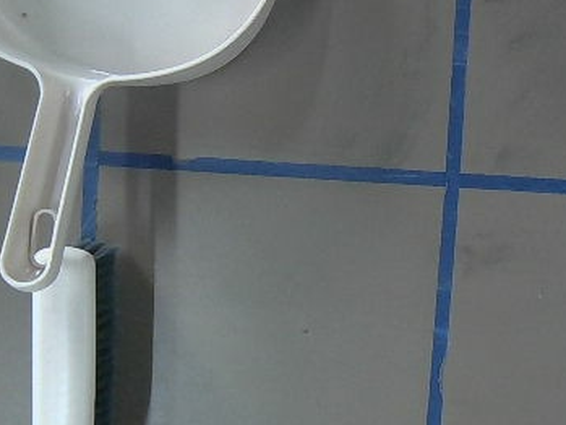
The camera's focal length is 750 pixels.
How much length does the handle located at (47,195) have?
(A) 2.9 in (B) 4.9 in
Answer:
(B)
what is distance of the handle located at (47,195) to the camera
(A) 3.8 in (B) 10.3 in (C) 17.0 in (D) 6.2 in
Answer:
(C)
